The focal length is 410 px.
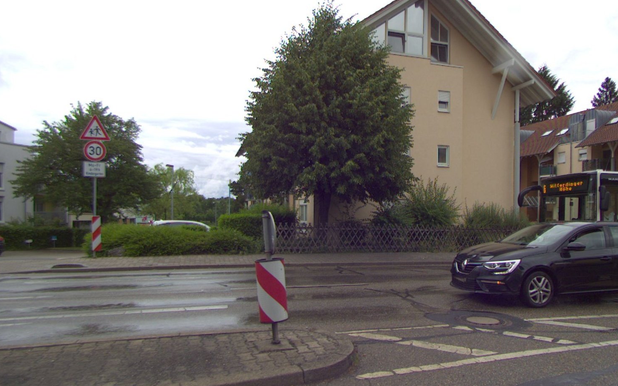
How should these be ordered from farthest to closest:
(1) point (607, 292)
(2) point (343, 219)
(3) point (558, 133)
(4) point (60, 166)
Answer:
(3) point (558, 133)
(4) point (60, 166)
(2) point (343, 219)
(1) point (607, 292)

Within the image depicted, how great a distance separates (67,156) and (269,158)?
24609 millimetres

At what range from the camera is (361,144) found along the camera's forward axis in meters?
14.2

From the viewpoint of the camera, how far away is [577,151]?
4032cm

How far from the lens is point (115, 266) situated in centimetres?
1093

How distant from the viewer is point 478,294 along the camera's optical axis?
7454mm

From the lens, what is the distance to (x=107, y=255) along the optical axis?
1267 centimetres

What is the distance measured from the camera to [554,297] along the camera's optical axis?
6715 mm

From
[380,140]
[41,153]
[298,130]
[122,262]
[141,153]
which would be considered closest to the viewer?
[122,262]

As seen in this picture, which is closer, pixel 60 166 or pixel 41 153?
pixel 41 153

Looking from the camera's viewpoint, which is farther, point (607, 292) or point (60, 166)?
point (60, 166)

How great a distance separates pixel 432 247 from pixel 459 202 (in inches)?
304

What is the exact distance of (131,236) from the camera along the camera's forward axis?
13.3m

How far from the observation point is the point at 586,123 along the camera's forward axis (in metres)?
40.8

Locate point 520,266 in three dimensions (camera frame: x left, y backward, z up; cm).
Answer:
(-357, -678, -119)

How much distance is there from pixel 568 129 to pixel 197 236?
135 feet

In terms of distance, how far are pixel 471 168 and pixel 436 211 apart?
654 centimetres

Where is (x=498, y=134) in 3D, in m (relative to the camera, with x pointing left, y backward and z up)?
(-10.86, -23.29, 3.22)

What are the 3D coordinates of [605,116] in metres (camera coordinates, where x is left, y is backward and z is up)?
(-29.04, -39.57, 7.20)

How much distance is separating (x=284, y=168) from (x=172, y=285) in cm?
519

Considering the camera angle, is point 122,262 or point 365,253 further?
point 365,253

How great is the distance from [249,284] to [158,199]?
27.5 metres

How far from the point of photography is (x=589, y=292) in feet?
25.0
